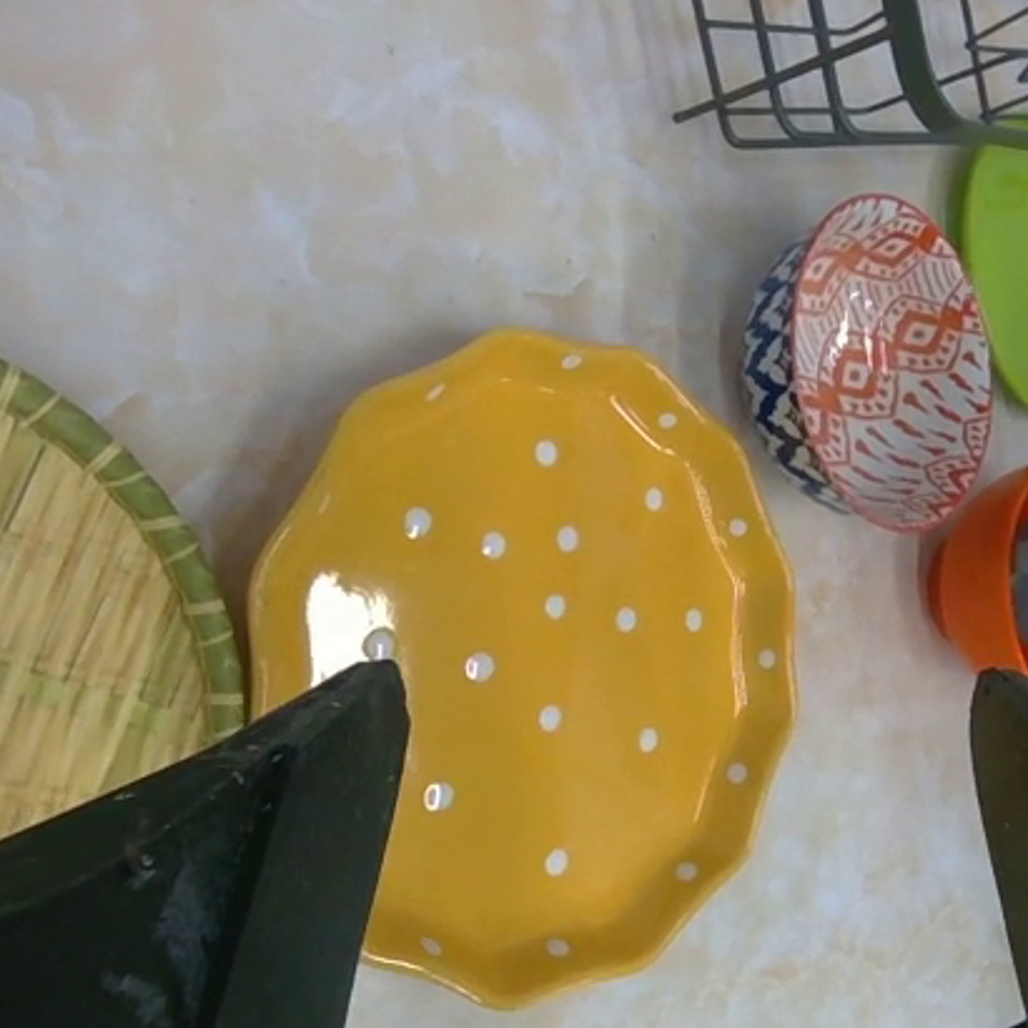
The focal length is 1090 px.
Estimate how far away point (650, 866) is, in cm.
35.5
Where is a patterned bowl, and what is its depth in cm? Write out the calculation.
Pixel: (768, 362)
Edge pixels: (767, 274), (802, 489)
Span in pixels = √((802 − 767)² + (489 − 274)²) = 218 px
Actual span ≈ 7.4 cm
Depth = focal length × actual span / span in pixels = 1090 × 7.4 / 218 = 37.0 cm
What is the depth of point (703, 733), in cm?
37.4
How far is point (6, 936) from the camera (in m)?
0.063
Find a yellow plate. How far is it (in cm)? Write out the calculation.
Pixel: (525, 545)
Edge pixels: (405, 376), (665, 943)
Span in pixels = √((665 − 405)² + (943 − 376)²) = 624 px
Actual span ≈ 19.1 cm
Depth = focal length × actual span / span in pixels = 1090 × 19.1 / 624 = 33.4 cm
